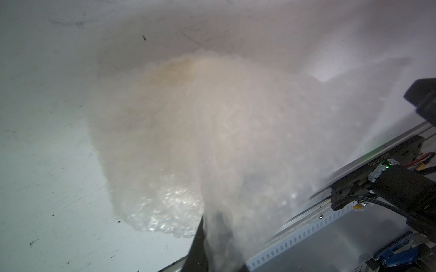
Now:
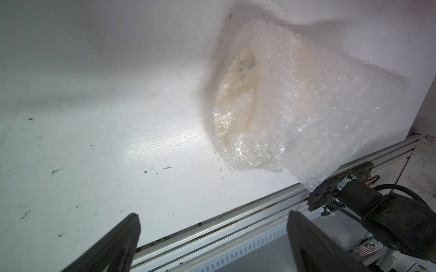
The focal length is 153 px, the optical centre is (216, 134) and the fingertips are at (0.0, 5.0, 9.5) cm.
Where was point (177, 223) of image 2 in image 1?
[174, 253]
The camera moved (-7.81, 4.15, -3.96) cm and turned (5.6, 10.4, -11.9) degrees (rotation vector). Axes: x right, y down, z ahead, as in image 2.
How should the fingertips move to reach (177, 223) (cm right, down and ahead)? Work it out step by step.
Same point in image 1: (174, 253)
Lens distortion: small
With the camera's turn undone = (174, 253) rotated by (-5.6, -10.4, 11.9) degrees = (106, 275)
Disparity in x = 106 - 177 = -71 px
Pixels from centre = 106 - 216 = -110 px
Depth = (focal length × move right - pixels from centre × move ahead) / disparity = (153 × (-7.81) - (-110) × (-3.96)) / (-71) = (-1194.93 - 435.6) / (-71) = -1630.53 / (-71) = 23.0 cm
Right of the camera ≈ -5.8 cm
Down from the camera ≈ 12.7 cm
From the fingertips = (right, down, depth) - fingertips = (-5.8, 12.7, 23.0) - (0.0, 5.0, 9.5) = (-5.8, 7.7, 13.5) cm
Would the fingertips close on that exact spot? no
